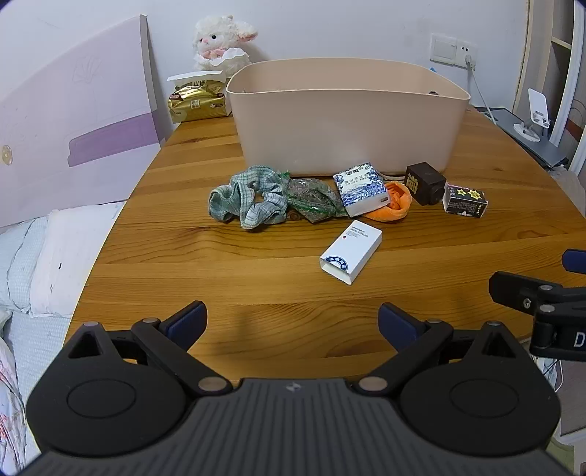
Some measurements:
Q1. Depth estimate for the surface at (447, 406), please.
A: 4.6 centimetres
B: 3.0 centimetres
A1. A

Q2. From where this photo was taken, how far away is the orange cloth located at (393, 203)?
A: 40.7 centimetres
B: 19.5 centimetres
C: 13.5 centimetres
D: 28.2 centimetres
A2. D

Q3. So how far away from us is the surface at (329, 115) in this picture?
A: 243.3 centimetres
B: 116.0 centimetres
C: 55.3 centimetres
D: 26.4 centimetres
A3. D

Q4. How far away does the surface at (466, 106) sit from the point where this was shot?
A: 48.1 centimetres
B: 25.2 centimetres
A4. B

